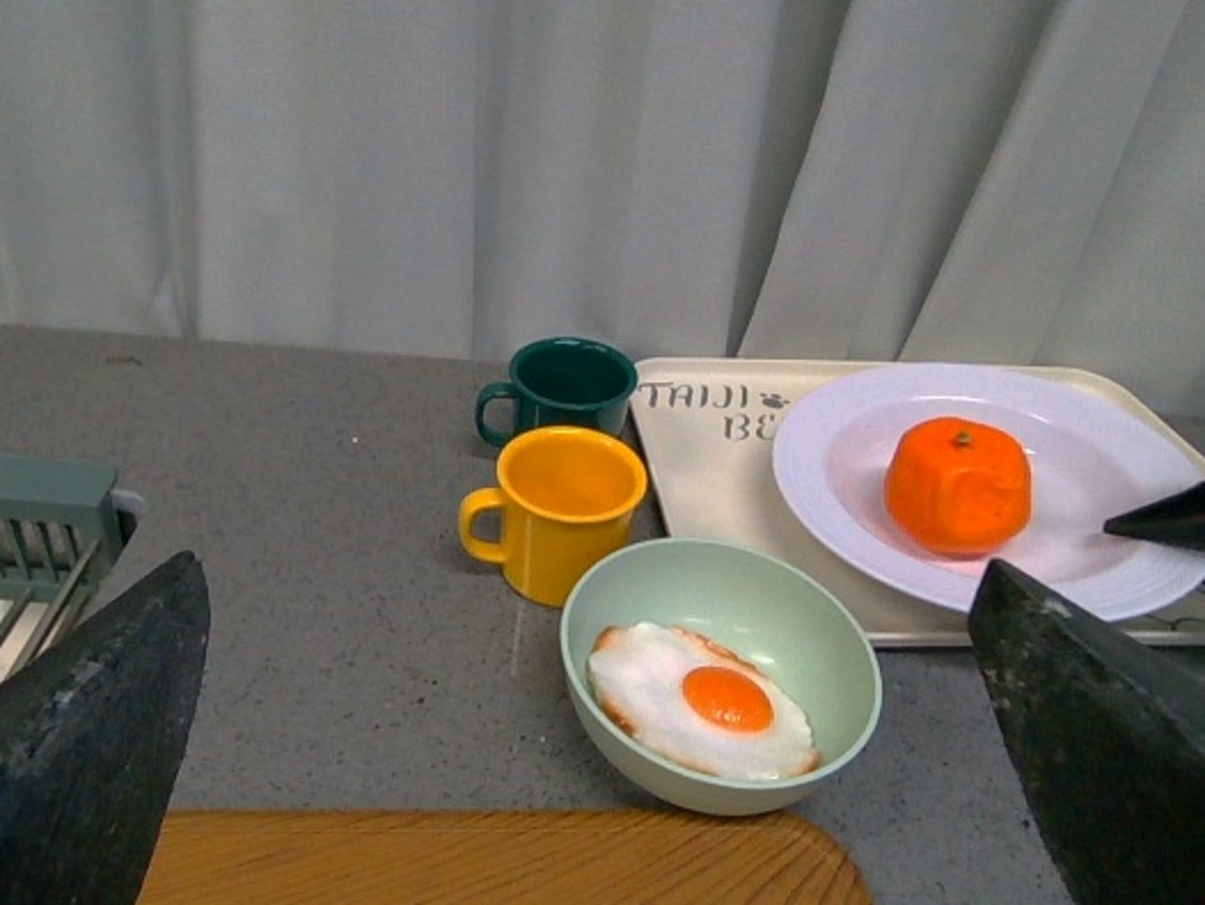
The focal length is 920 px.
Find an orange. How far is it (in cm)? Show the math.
Location: (961, 473)
Opposite edges: (957, 418), (957, 555)
Span in pixels = 555 - 418 = 137 px
Real span ~ 7.8 cm
Distance = focal length * real span / span in pixels = 920 * 7.8 / 137 = 52.4 cm
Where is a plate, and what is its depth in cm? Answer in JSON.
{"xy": [1098, 461], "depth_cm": 57.3}
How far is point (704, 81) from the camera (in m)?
0.563
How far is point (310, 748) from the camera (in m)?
0.400
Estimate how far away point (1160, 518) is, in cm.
49.3
